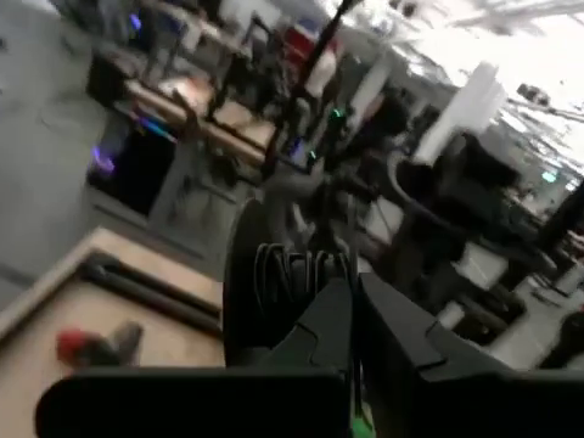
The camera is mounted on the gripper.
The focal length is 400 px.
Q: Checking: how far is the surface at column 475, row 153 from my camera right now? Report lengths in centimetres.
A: approximately 34.4 centimetres
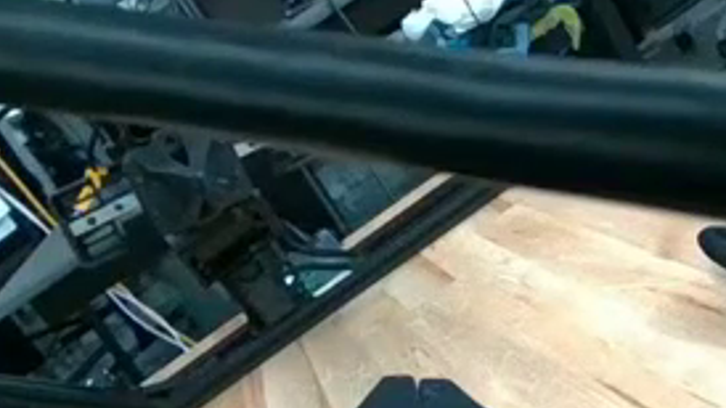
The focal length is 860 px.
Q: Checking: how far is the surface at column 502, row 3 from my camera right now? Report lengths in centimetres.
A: approximately 307.1 centimetres
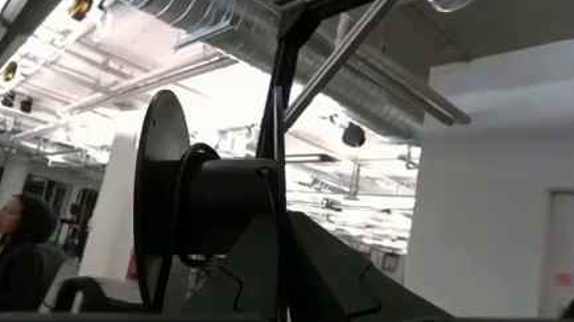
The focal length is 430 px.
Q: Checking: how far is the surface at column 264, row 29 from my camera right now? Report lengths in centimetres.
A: approximately 294.5 centimetres
